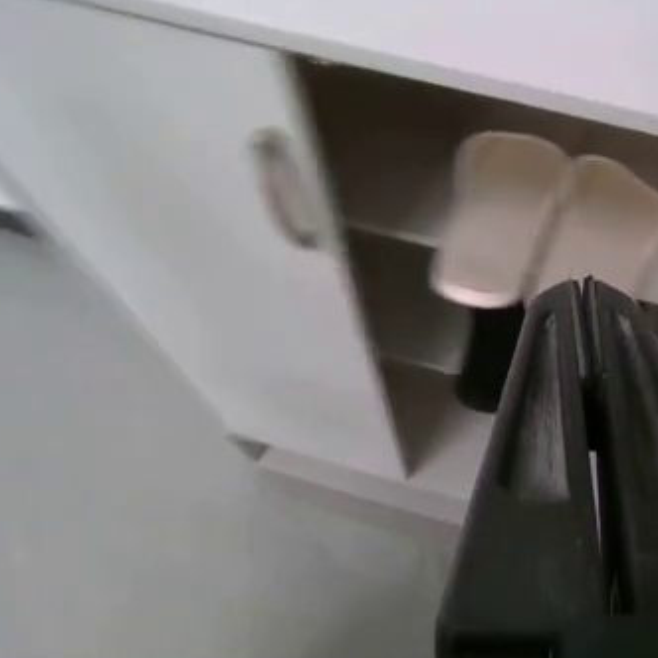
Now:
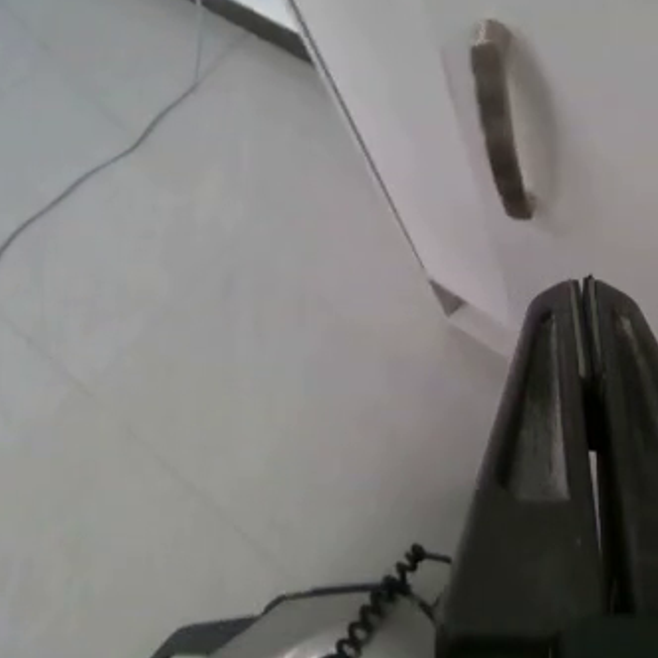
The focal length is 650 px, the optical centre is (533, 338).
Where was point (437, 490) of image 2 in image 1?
[287, 636]
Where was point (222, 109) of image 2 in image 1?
out of view
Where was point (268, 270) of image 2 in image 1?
[33, 466]
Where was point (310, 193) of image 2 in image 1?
[65, 371]
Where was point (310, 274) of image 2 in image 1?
[87, 457]
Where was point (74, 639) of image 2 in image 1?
out of view
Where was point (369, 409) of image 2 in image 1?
[193, 578]
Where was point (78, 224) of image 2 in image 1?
out of view
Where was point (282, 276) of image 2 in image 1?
[53, 468]
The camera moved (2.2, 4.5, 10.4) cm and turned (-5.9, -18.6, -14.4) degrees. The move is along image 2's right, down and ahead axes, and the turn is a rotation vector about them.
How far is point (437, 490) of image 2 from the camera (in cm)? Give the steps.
Match in image 1: (287, 636)
Lens distortion: small
With the camera's turn undone = (287, 636) rotated by (5.9, 18.6, 14.4) degrees = (461, 502)
Shift in x = 461 - 437 = 24 px
Pixels from centre = 461 - 533 = -72 px
Depth = (focal length * move right - pixels from centre * move ahead) / shift = (650 * 2.2 - (-72) * 10.4) / 24 = (1430 - (-748.8)) / 24 = 2178.8 / 24 = 90.8 cm
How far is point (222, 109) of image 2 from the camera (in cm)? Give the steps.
Match in image 1: out of view, so can't triangulate
Estimated depth: about 127.8 cm
